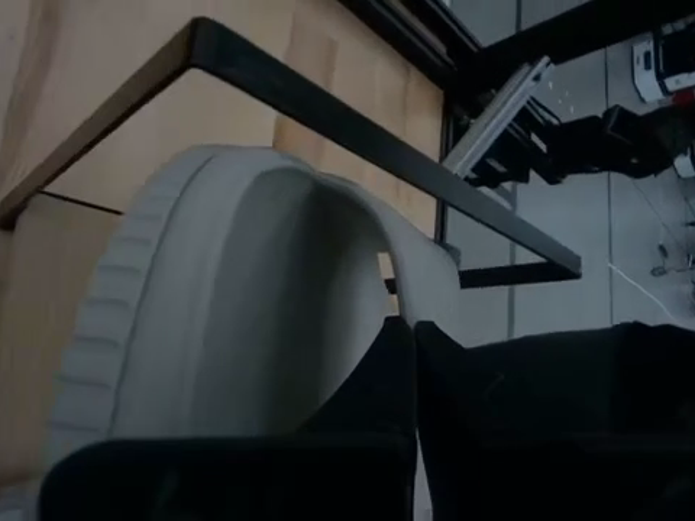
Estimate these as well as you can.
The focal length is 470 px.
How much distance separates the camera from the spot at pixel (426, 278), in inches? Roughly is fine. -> Looks like 5 in.
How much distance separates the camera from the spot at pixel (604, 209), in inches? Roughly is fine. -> Looks like 134 in.
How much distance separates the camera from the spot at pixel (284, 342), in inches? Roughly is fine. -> Looks like 6 in.
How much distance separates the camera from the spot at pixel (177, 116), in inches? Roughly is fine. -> Looks like 11 in.
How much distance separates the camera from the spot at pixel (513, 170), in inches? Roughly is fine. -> Looks like 24 in.
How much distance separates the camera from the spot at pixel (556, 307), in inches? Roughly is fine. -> Looks like 104 in.
